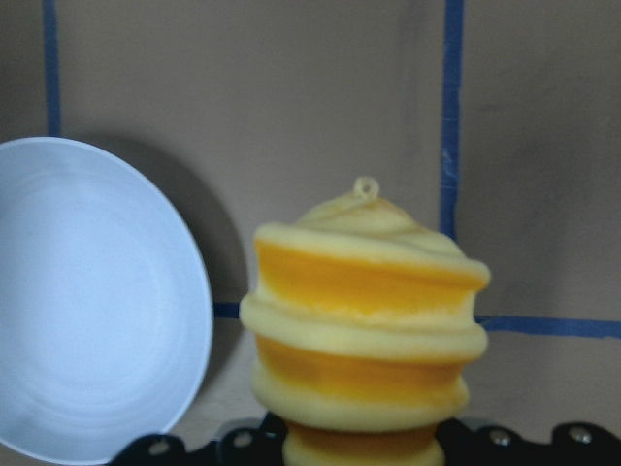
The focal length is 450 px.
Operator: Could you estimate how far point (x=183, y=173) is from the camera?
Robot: approx. 27.8cm
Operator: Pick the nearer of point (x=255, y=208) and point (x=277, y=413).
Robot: point (x=277, y=413)
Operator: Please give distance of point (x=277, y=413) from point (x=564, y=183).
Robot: approx. 21.3cm
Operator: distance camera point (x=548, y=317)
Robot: approx. 25.4cm
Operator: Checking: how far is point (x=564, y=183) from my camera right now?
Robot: approx. 24.6cm
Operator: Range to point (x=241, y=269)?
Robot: approx. 28.0cm
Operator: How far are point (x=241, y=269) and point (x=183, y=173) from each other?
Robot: approx. 6.9cm
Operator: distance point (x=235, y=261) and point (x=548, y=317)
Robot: approx. 18.5cm
